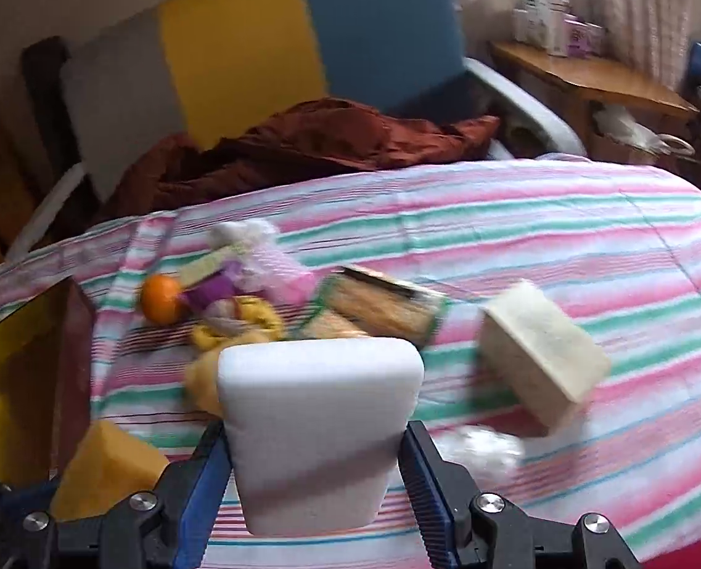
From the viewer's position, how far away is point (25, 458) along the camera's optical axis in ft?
0.829

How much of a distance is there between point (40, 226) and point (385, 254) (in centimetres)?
89.0

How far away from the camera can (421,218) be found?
41.5cm

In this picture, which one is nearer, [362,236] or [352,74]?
[362,236]

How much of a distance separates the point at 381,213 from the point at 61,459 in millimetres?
402

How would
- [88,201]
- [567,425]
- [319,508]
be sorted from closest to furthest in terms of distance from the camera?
[319,508] < [567,425] < [88,201]

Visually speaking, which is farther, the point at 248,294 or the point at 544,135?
the point at 544,135

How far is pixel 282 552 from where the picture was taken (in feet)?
0.646

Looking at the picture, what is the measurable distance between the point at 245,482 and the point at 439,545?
0.067 metres

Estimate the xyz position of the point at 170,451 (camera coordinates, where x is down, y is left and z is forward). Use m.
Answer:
(0.130, 0.141, 0.254)

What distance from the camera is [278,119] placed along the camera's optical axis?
0.595m

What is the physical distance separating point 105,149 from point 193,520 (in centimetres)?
117.9

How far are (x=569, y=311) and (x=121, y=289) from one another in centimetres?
49.3

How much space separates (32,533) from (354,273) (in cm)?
31.3

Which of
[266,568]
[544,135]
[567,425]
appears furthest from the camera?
[544,135]

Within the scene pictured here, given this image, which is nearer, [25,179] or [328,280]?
[328,280]

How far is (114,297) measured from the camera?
0.394 m

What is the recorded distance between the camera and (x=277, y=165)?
22.30 inches

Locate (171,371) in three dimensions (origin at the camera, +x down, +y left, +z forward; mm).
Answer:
(76, 162, 310)

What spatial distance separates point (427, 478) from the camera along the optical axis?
0.275ft

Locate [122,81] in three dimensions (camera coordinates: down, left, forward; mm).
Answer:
(-591, 606, 803)

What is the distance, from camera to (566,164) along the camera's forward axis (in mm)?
479

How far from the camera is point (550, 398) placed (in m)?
0.219
